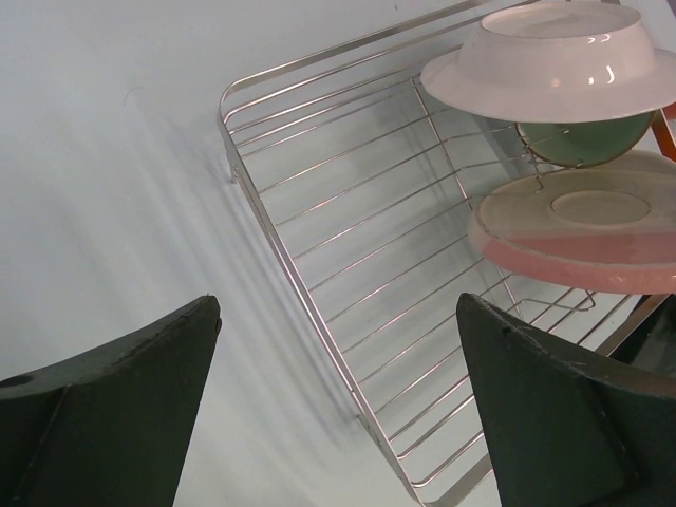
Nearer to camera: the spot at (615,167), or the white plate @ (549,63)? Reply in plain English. Between the white plate @ (549,63) and the spot at (615,167), the nearer to the camera turns out to be the white plate @ (549,63).
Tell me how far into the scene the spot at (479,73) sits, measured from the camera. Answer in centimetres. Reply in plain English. The spot at (479,73) appears at a camera distance of 33.3 centimeters.
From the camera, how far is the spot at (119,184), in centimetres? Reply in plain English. In camera coordinates, the spot at (119,184) has a depth of 31.3 centimeters.
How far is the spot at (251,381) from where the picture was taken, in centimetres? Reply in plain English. From the lens, the spot at (251,381) is about 33.9 centimeters away.
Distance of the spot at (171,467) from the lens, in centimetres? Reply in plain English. The camera's distance to the spot at (171,467) comes out to 11.0 centimeters.
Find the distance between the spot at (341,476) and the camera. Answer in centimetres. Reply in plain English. The camera is separated from the spot at (341,476) by 36.3 centimeters.
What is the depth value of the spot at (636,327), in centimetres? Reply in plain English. Along the camera's viewing axis, the spot at (636,327) is 52.2 centimeters out.
